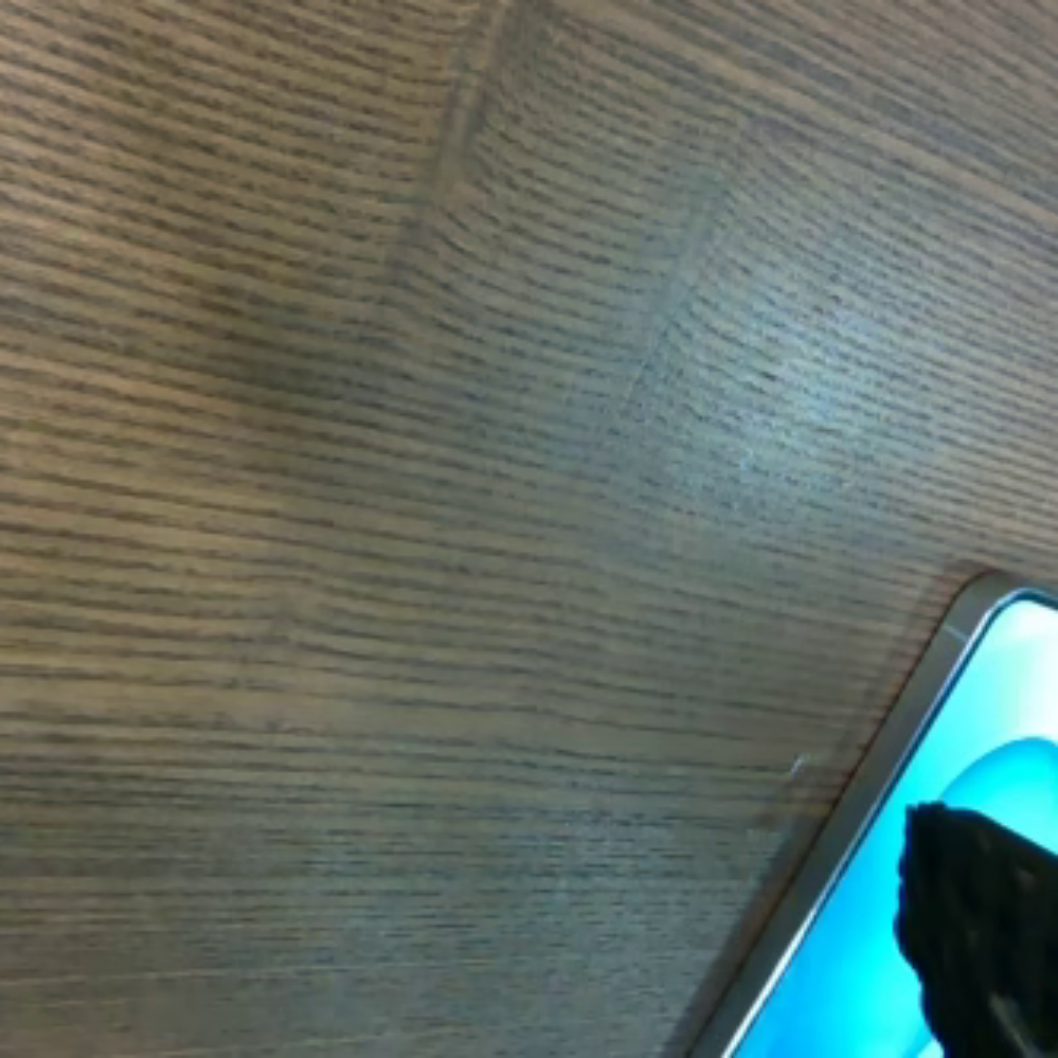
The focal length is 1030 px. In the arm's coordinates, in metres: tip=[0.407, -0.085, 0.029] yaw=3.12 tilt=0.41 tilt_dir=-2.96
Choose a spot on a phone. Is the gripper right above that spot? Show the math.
Phone: pixel (1040, 703)
Going straight down, the gripper lands at: (299, 638)
Offset right in the picture ~ 0.139 m
Offset up in the picture ~ -0.039 m
Picture right, in the arm's axes = (cos(yaw), sin(yaw)) = (cos(3.12), sin(3.12)) = (-1.000, 0.022)
Picture up, in the arm's axes = (-sin(yaw), cos(yaw)) = (-0.022, -1.000)
Move = offset right * picture right + offset up * picture up = 0.139 * (-1.000, 0.022) + (-0.039) * (-0.022, -1.000) = (-0.138, 0.042) m
Target = tip + move = (0.407, -0.085) + (-0.138, 0.042) = (0.269, -0.043) m
Length of the move = sqrt((-0.138)**2 + 0.042**2) = 0.144 m
Lined up (within 0.02 m)? 0.144 >= 0.02, so no
